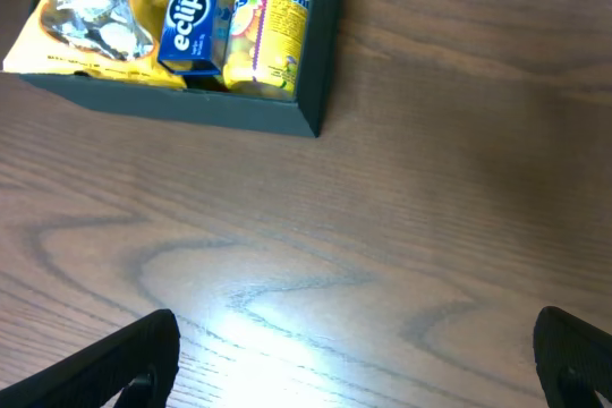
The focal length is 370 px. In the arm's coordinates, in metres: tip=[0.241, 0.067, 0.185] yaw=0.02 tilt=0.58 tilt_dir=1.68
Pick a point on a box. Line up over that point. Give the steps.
Box: at (224, 109)
Where the gripper would land: (367, 285)
Offset right in the image ~ -0.099 m
Offset up in the image ~ 0.124 m
Image right, in the arm's axes = (cos(yaw), sin(yaw)) = (cos(0.02), sin(0.02)) = (1.000, 0.020)
Image up, in the arm's axes = (-sin(yaw), cos(yaw)) = (-0.020, 1.000)
Move = offset right * image right + offset up * image up = -0.099 * (1.000, 0.020) + 0.124 * (-0.020, 1.000) = (-0.101, 0.122) m
Goal = tip + move = (0.241, 0.067) + (-0.101, 0.122) = (0.140, 0.189) m
Length of the move = sqrt((-0.101)**2 + 0.122**2) = 0.158 m
Already lined up (within 0.02 m)? 0.158 >= 0.02, so no
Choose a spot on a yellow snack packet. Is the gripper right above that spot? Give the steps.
Yellow snack packet: at (270, 20)
Where the gripper would land: (367, 285)
Offset right in the image ~ -0.058 m
Offset up in the image ~ 0.167 m
Image right, in the arm's axes = (cos(yaw), sin(yaw)) = (cos(0.02), sin(0.02)) = (1.000, 0.020)
Image up, in the arm's axes = (-sin(yaw), cos(yaw)) = (-0.020, 1.000)
Move = offset right * image right + offset up * image up = -0.058 * (1.000, 0.020) + 0.167 * (-0.020, 1.000) = (-0.061, 0.166) m
Goal = tip + move = (0.241, 0.067) + (-0.061, 0.166) = (0.180, 0.233) m
Length of the move = sqrt((-0.061)**2 + 0.166**2) = 0.177 m
Lined up (within 0.02 m)? 0.177 >= 0.02, so no
